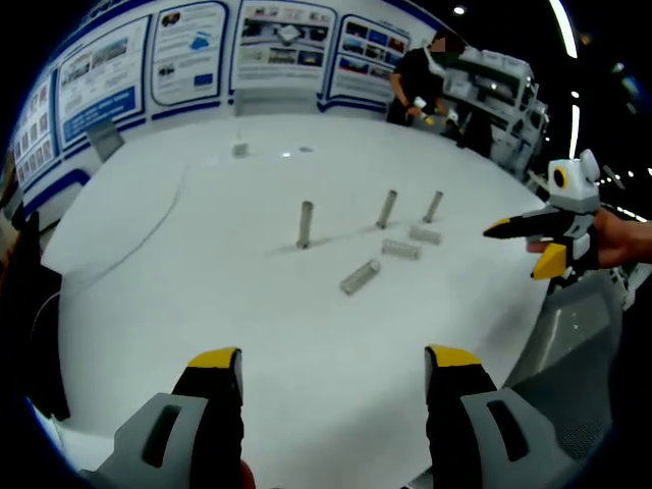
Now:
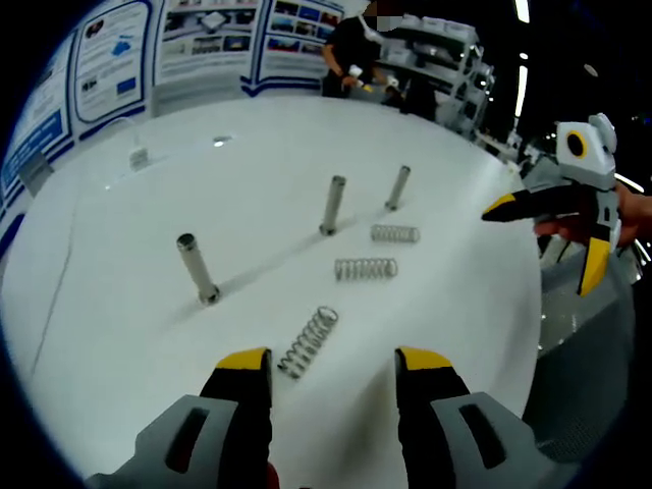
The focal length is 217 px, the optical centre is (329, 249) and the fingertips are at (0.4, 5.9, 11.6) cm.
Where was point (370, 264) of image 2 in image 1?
[405, 248]
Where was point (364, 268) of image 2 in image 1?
[401, 249]
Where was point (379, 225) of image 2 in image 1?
[415, 227]
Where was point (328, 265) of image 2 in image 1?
[378, 245]
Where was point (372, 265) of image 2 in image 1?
[407, 249]
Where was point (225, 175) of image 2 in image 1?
[312, 178]
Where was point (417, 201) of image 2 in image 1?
[448, 219]
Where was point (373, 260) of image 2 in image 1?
[408, 246]
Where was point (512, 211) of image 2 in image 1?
[509, 231]
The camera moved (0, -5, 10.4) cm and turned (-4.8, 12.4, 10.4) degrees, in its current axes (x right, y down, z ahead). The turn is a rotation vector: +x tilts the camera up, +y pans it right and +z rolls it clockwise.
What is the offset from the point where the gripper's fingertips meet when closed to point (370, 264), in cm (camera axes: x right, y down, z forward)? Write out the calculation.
Match in image 1: (405, 248)
Lens distortion: small
With the camera's turn undone = (405, 248) rotated by (4.8, -12.4, -10.4) degrees = (353, 221)
Parallax in y = 221 − 264 = -43 px
Pixels from centre = 221 − 249 = -28 px
Depth = (focal length × move down − pixels from centre × move ahead) / parallax = (217 × (-5) − (-28) × 10.4) / (-43) = (-1085 − (-291.2)) / (-43) = -793.8 / (-43) = 18.5 cm
Right of the camera = (x − centre x) × depth / focal length = (370 − 329) × 18.5 / 217 = 3.5 cm
Down from the camera = (y − centre y) × depth / focal length = (264 − 249) × 18.5 / 217 = 1.3 cm
Offset = (right, down, depth) − fingertips = (3.5, 1.3, 18.5) − (0.4, 5.9, 11.6) = (3.1, -4.6, 6.9) cm
If I closed now, would that point be between the fingertips? no
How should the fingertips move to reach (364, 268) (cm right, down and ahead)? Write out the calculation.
Match in image 1: (401, 249)
Lens distortion: small
With the camera's turn undone = (401, 249) rotated by (4.8, -12.4, -10.4) degrees = (349, 223)
Parallax in y = 223 − 268 = -45 px
Pixels from centre = 223 − 249 = -26 px
Depth = (focal length × move down − pixels from centre × move ahead) / parallax = (217 × (-5) − (-26) × 10.4) / (-45) = (-1085 − (-270.4)) / (-45) = -814.6 / (-45) = 18.1 cm
Right of the camera = (x − centre x) × depth / focal length = (364 − 329) × 18.1 / 217 = 2.9 cm
Down from the camera = (y − centre y) × depth / focal length = (268 − 249) × 18.1 / 217 = 1.6 cm
Offset = (right, down, depth) − fingertips = (2.9, 1.6, 18.1) − (0.4, 5.9, 11.6) = (2.5, -4.3, 6.5) cm
If I closed now, would that point be between the fingertips? no
